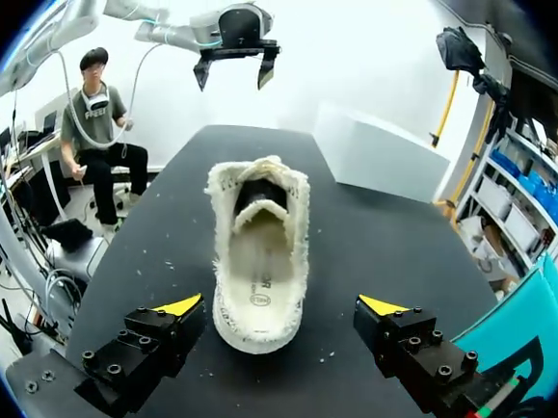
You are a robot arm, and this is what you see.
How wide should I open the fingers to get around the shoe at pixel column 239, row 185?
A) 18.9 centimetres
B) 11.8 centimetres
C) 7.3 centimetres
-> C
